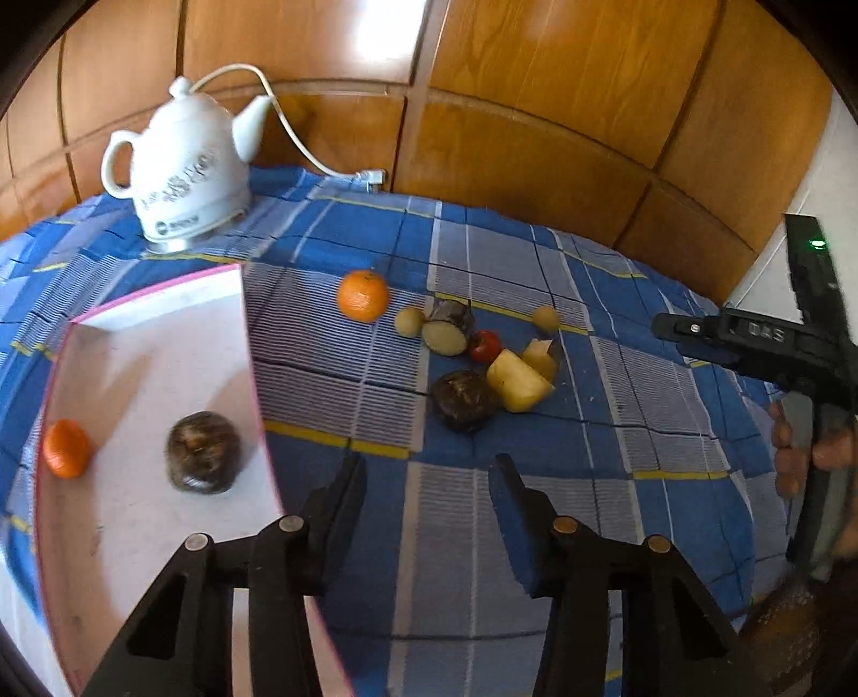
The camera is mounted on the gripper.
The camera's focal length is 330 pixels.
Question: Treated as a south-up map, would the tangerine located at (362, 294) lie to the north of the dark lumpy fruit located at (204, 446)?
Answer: No.

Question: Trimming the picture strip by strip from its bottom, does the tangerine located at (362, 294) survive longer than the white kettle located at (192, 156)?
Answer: No.

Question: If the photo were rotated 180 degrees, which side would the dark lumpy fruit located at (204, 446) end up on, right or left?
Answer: Right.

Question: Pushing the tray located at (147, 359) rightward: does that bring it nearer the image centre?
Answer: Yes.

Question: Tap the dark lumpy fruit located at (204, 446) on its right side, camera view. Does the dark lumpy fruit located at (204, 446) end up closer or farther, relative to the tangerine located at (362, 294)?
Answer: Farther.

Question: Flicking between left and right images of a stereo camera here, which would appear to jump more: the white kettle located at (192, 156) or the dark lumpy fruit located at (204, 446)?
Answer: The dark lumpy fruit.

